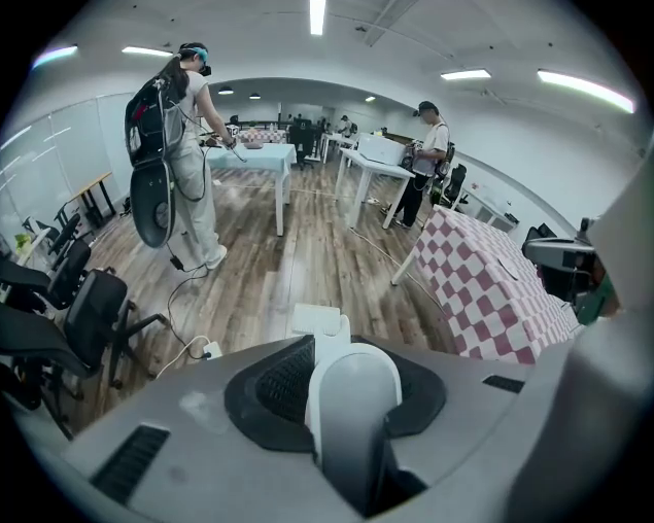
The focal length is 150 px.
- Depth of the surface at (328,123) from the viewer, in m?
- 4.31 m, roughly.
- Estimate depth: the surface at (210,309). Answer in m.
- The surface at (210,309) sits about 0.92 m away.
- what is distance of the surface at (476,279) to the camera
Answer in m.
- 0.53 m or so.
